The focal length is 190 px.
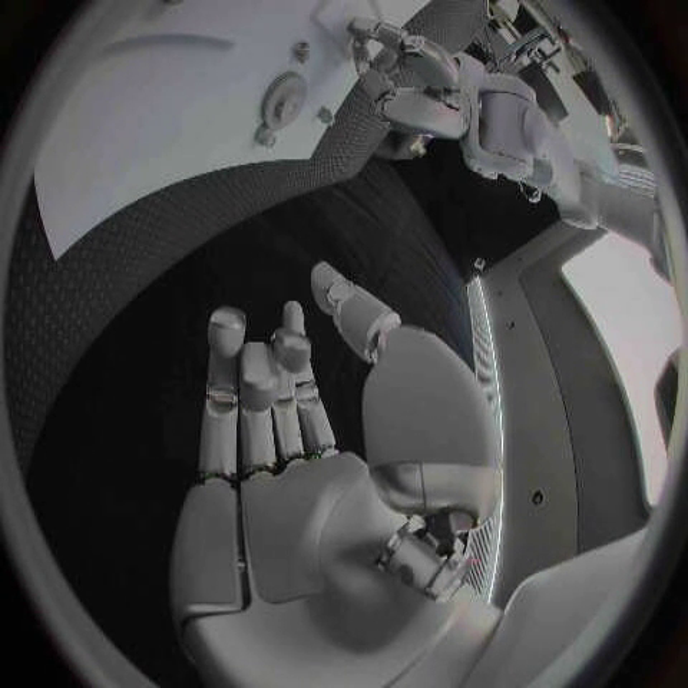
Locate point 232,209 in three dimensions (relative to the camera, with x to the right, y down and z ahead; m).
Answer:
(-0.164, -0.166, 0.246)

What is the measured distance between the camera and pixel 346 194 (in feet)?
4.402

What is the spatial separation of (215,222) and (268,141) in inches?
4.94

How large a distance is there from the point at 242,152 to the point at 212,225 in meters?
0.101

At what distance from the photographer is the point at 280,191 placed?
33.2cm

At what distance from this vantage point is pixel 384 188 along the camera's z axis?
5.987ft

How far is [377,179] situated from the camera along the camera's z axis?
1786 mm

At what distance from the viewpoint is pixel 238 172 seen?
0.648ft

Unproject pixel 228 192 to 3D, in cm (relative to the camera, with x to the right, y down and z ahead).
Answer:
(-15.1, -16.6, 21.0)

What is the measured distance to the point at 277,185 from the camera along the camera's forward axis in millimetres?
307

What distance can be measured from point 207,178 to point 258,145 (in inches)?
2.96

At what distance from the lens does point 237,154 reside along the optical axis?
0.547 feet

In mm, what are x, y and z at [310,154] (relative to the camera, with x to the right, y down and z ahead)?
(-54, -291, 301)

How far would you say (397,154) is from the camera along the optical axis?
3.740 ft

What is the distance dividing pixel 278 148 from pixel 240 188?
0.243ft

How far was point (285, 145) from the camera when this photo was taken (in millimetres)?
228
